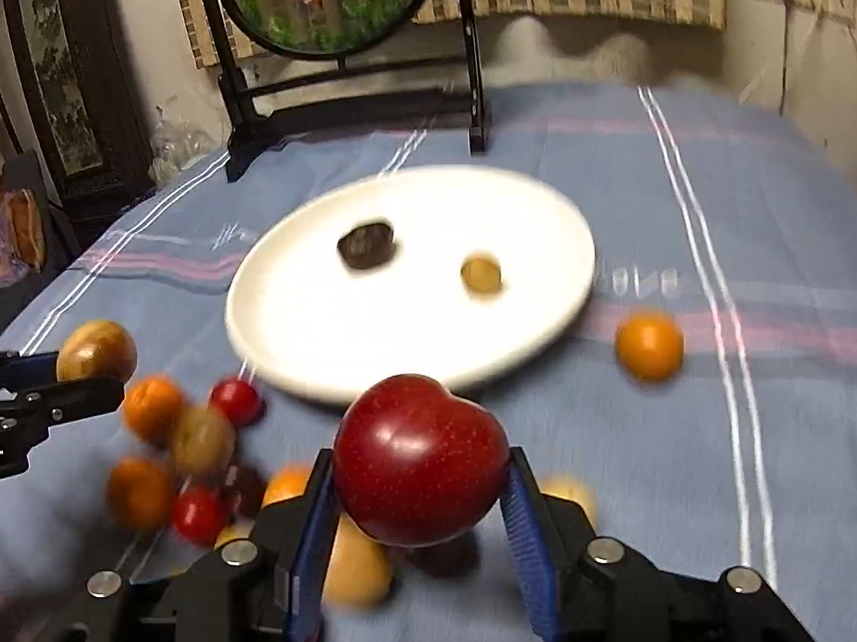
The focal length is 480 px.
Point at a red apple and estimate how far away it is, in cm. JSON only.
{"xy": [421, 462], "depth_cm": 9.8}
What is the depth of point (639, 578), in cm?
6.5
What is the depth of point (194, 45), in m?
1.116
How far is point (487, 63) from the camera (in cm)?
105.2
